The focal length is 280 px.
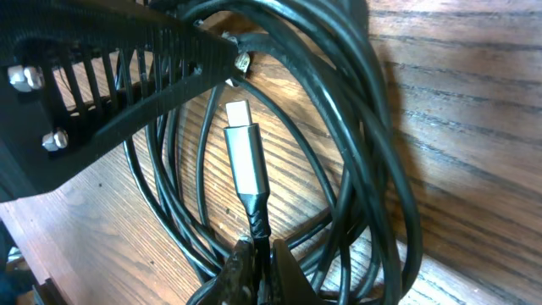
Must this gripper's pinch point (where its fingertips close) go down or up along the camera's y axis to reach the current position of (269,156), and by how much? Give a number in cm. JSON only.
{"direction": "up", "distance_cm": 3.3}

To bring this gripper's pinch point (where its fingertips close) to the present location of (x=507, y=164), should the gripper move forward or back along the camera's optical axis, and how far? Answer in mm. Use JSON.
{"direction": "back", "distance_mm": 19}

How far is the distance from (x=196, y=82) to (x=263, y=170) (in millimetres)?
43

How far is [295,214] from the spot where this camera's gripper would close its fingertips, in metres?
0.030

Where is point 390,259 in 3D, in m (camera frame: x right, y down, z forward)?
(0.040, 0.035, 0.088)

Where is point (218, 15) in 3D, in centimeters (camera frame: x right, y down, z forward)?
(-2.3, -6.3, 12.8)

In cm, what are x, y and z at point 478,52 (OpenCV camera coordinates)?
(5.8, -2.8, 7.6)

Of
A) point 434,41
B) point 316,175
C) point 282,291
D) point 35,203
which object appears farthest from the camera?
point 35,203

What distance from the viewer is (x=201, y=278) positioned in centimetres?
16.4

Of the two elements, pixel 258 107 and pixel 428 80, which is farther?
pixel 258 107

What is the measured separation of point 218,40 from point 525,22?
8.7cm

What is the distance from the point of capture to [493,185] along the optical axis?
0.078 meters

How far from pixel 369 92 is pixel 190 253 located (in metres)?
0.133

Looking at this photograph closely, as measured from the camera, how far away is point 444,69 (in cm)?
8.1

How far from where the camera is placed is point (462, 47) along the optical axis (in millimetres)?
77

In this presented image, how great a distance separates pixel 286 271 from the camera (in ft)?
0.226

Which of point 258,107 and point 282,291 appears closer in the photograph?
point 282,291

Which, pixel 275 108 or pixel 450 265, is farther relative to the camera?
pixel 275 108

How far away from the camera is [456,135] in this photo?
8.2cm

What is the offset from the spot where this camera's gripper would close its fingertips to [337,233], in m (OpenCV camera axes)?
(0.024, -0.006, 0.002)

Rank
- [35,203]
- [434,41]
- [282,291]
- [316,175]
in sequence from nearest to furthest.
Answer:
[282,291]
[434,41]
[316,175]
[35,203]

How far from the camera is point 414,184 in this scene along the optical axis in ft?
0.297

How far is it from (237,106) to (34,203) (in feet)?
1.494

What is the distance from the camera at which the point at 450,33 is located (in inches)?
3.09

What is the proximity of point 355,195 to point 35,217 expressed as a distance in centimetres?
48.7

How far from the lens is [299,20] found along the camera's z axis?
0.086 meters

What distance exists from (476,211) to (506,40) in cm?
4.8
